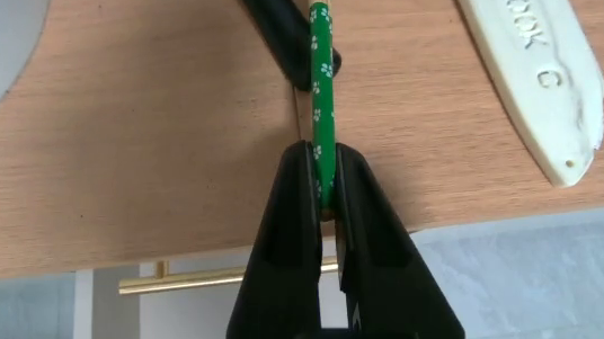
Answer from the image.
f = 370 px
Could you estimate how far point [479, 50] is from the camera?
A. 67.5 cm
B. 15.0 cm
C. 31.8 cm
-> B
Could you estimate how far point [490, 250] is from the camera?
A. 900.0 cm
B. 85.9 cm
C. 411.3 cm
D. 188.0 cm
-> B
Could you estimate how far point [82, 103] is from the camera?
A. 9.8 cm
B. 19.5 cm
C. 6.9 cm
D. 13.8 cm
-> D
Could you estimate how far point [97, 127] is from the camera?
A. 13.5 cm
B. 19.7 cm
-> A
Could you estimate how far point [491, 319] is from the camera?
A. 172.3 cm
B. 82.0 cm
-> B
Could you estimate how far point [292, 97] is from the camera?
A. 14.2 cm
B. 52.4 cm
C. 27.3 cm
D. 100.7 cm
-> A
